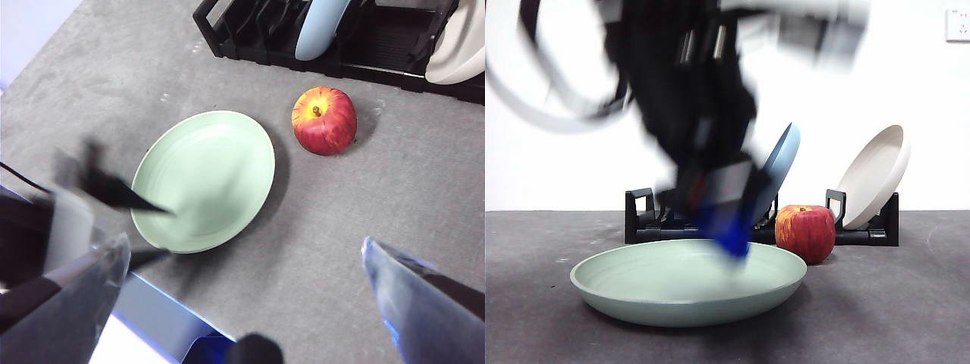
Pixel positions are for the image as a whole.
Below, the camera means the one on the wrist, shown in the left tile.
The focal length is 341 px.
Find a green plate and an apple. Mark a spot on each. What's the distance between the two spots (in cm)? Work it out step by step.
Green plate: at (208, 178), depth ≈ 45.2 cm
Apple: at (325, 120), depth ≈ 35.1 cm
Difference across the image ≈ 14.4 cm
Depth difference = 45.2 − 35.1 = 10.1 cm
Straight-line distance = √(difference across the image² + depth difference²) = √(14.4² + 10.1²) = 17.6 cm
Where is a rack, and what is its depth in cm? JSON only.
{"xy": [379, 53], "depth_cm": 43.8}
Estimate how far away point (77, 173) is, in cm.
28.2
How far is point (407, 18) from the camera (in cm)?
44.0
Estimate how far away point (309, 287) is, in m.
0.343
